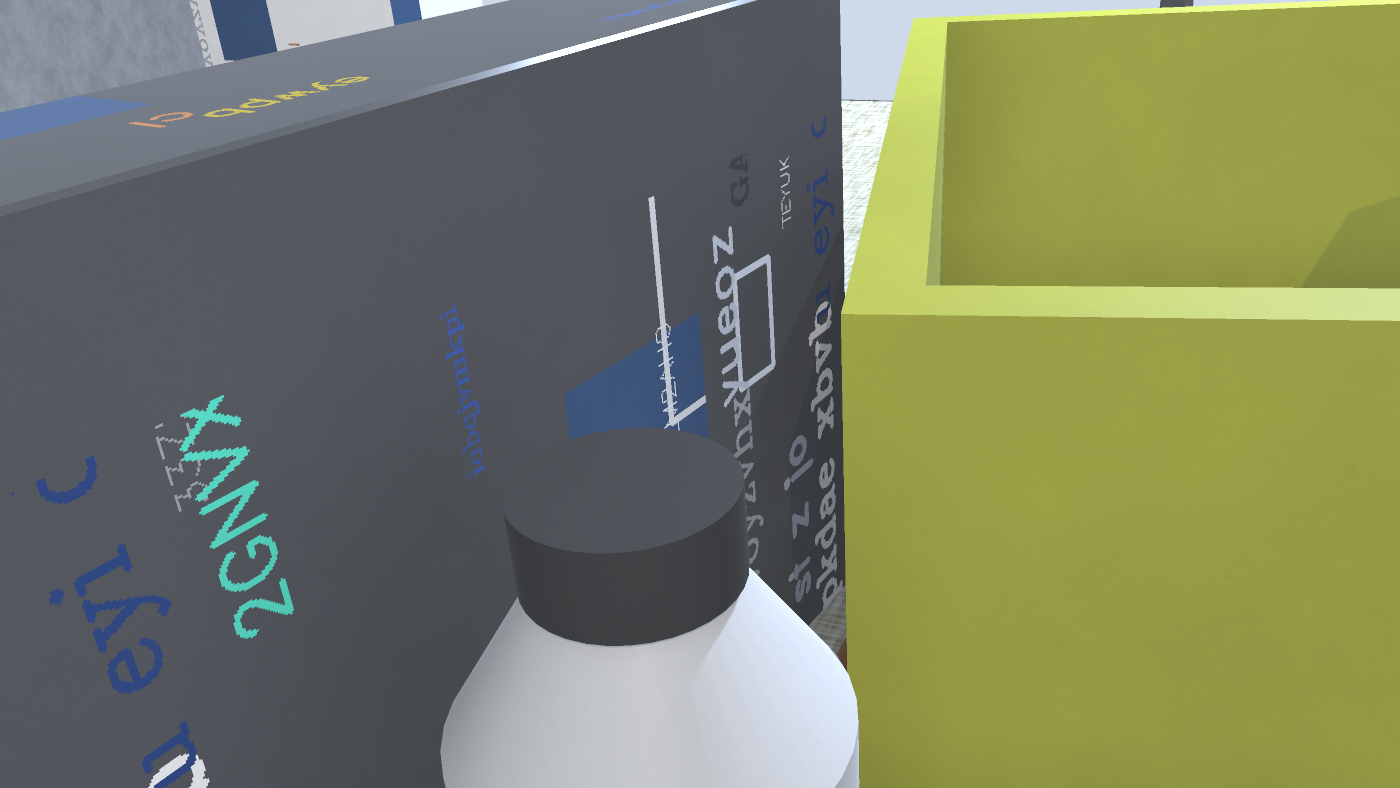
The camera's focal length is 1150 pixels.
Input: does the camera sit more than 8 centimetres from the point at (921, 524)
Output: yes
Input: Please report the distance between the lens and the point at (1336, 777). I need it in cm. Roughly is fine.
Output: 20 centimetres
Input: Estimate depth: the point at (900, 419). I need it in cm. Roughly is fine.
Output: 19 centimetres
